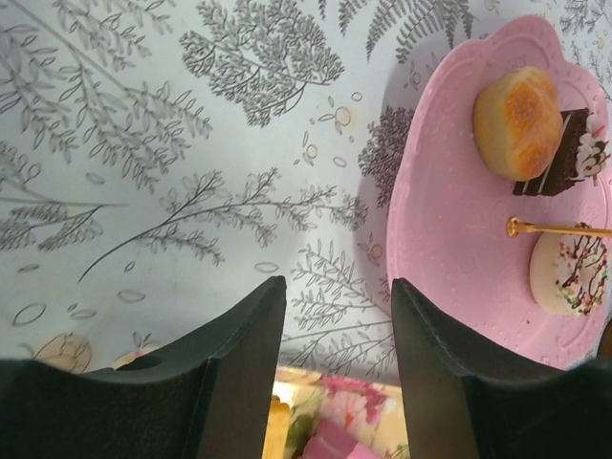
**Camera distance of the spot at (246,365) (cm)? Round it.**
9

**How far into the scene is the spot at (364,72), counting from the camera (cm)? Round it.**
21

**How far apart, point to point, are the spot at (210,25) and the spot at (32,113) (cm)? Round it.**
7

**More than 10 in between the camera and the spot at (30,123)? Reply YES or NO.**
NO.

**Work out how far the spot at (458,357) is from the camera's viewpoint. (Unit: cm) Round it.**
7

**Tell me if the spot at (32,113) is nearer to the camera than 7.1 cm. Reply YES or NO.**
NO.

